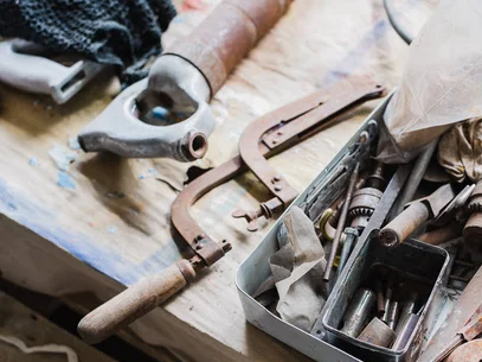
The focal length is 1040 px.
- the wooden handle of hacksaw seen at (135, 302) physical width: 2.6 centimetres
- true length of the wooden handle of hacksaw seen at (135, 302): 11.0 centimetres
- the wooden handle of hacksaw seen at (135, 302) distance from lens: 87.7 centimetres
